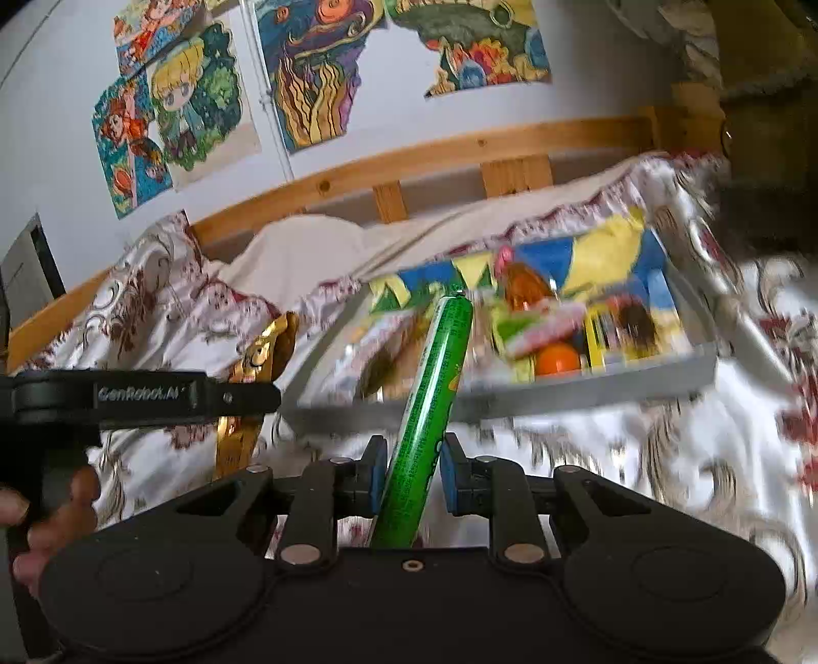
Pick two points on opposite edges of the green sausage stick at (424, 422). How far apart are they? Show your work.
True size ≈ 1.5 cm
Edges: (403, 417), (445, 428)
Apparent size = √((445 - 403)² + (428 - 417)²) = 43 px
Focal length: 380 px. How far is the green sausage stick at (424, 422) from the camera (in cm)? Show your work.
Distance from the camera = focal length · true size / apparent size = 380 · 1.5 / 43 = 13.3 cm
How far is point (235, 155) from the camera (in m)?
0.669
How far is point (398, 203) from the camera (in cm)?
63.4
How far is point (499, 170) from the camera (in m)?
0.581
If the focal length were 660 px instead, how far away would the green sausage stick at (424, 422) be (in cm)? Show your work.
Distance from the camera = focal length · true size / apparent size = 660 · 1.5 / 43 = 23.0 cm
